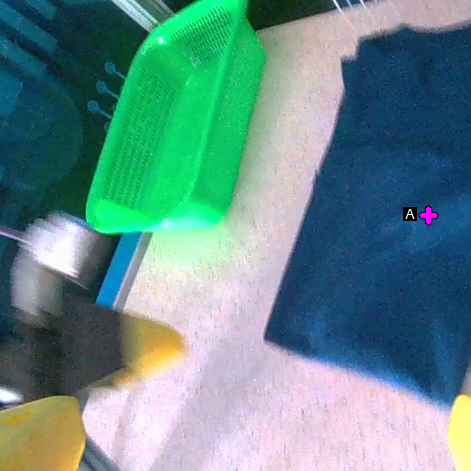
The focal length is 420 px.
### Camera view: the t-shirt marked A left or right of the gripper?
right

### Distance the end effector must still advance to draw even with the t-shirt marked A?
roughly 301 millimeters

